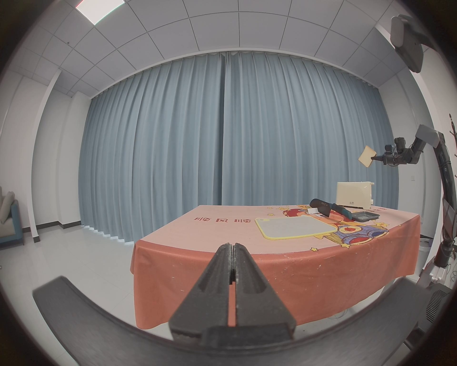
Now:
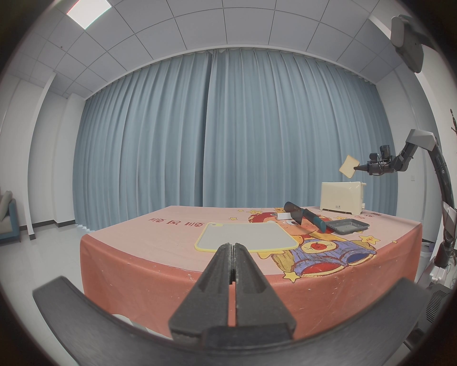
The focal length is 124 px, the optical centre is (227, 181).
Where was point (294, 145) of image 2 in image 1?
[306, 147]
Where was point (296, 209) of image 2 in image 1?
[323, 204]
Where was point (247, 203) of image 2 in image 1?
[264, 202]
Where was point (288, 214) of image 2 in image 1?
[316, 209]
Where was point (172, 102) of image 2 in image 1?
[187, 103]
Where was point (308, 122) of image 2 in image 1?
[318, 125]
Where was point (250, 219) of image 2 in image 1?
[286, 214]
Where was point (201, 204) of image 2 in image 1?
[219, 204]
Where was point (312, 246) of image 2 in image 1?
[345, 229]
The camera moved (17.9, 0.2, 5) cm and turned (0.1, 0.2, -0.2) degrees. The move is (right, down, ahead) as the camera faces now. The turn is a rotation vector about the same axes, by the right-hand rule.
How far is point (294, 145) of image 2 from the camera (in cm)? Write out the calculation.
Match in image 1: (306, 147)
Lens distortion: too large to triangulate
Estimated depth ≈ 118.6 cm
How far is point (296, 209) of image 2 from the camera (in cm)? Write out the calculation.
Match in image 1: (323, 204)
Lens distortion: too large to triangulate
Estimated depth ≈ 42.6 cm
